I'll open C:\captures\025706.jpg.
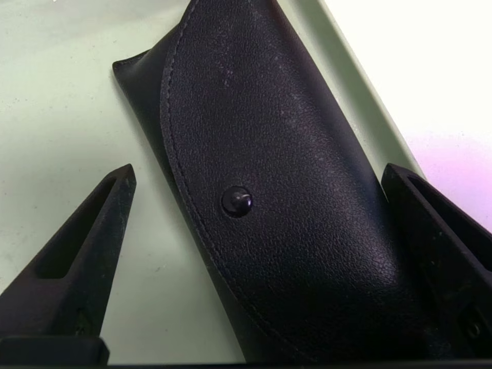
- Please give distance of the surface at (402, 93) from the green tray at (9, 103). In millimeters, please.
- About 182 mm
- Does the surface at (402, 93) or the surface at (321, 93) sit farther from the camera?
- The surface at (402, 93)
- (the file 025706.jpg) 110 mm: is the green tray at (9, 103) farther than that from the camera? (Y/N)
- Y
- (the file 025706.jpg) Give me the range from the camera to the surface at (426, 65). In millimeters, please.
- About 164 mm
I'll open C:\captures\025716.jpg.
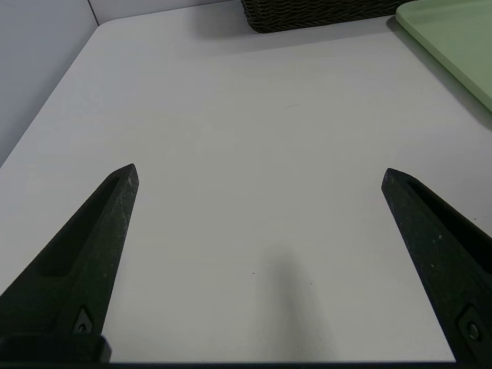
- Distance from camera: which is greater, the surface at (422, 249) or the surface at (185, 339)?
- The surface at (185, 339)
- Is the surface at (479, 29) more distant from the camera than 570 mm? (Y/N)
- N
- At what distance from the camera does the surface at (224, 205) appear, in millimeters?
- About 233 mm
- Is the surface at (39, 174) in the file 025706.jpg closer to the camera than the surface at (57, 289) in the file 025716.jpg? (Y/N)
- N
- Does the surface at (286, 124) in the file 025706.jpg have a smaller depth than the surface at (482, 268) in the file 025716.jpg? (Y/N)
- N
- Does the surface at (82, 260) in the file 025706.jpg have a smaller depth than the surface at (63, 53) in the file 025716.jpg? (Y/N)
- Y
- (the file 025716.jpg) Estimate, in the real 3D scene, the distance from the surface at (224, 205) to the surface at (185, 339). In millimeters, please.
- About 92 mm
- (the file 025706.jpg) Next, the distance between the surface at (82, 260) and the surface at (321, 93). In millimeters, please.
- About 88 mm
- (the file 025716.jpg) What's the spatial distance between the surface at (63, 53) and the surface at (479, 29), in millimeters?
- About 513 mm
